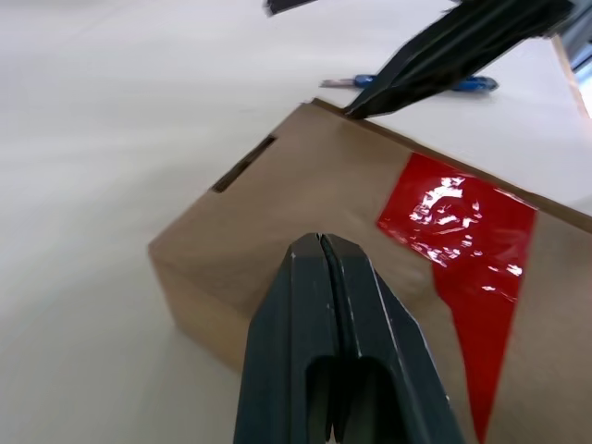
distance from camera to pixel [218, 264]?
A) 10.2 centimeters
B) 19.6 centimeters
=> A) 10.2 centimeters
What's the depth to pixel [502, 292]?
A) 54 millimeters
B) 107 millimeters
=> B) 107 millimeters
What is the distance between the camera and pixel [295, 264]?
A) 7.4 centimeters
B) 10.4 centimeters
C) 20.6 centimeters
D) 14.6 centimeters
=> A) 7.4 centimeters
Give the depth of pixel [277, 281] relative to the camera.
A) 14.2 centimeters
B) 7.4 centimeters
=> B) 7.4 centimeters
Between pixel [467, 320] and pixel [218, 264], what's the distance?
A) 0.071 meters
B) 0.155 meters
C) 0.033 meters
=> A) 0.071 meters
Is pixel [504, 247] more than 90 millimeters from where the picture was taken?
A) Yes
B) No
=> A) Yes
